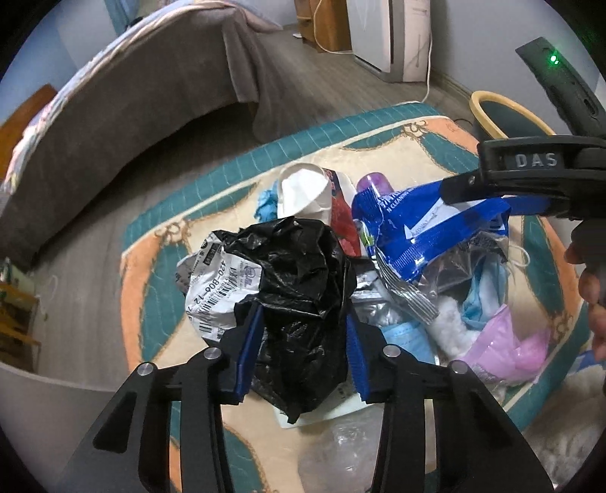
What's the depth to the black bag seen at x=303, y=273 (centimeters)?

12.1 cm or so.

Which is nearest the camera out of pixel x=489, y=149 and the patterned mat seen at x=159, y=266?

Pixel x=489, y=149 is nearer the lens.

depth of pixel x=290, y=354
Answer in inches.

Roughly 4.4 in from the viewpoint.

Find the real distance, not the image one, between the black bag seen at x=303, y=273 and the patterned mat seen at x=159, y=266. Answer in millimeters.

It's about 189 mm.

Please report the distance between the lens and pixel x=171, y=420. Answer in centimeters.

Roughly 14.6 cm from the viewpoint.

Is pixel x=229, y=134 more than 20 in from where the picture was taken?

Yes

